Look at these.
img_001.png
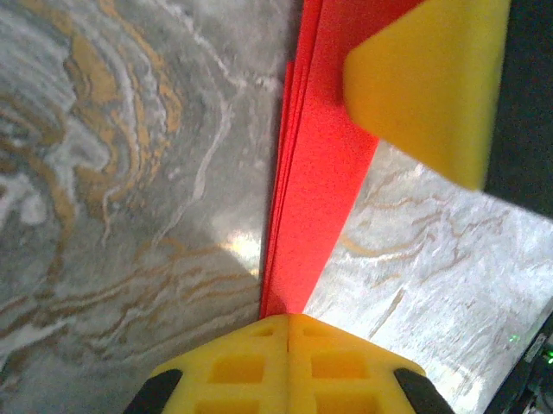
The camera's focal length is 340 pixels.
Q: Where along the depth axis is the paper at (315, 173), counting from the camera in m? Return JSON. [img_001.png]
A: {"result_m": 0.084}
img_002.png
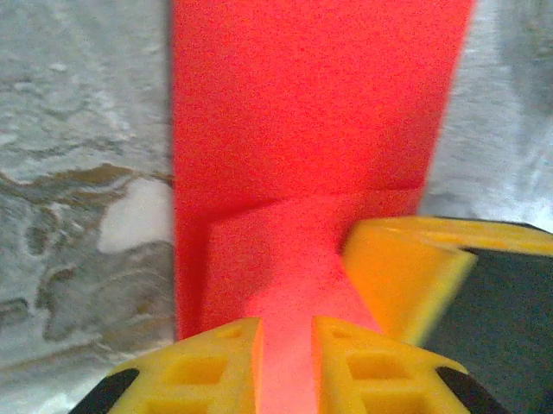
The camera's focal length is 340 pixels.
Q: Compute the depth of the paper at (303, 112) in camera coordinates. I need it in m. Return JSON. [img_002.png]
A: {"result_m": 0.089}
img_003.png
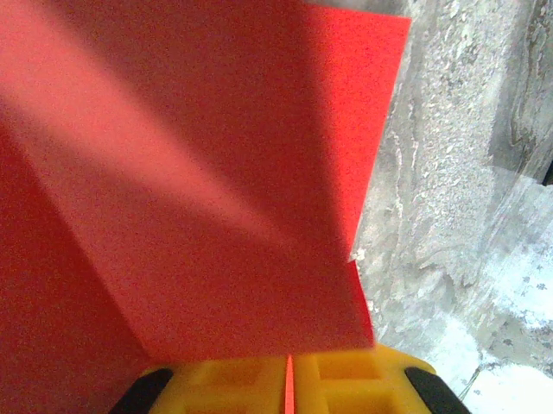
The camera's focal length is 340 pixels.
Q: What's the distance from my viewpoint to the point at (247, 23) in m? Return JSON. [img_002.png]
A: {"result_m": 0.073}
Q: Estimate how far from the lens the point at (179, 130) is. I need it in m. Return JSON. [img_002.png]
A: {"result_m": 0.074}
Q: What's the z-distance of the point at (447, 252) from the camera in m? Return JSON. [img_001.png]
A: {"result_m": 0.153}
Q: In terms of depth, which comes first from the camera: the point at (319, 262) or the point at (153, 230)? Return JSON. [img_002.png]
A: {"result": "point at (153, 230)"}
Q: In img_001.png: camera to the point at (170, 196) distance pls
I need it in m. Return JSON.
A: {"result_m": 0.065}
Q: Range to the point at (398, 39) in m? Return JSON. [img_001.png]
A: {"result_m": 0.062}
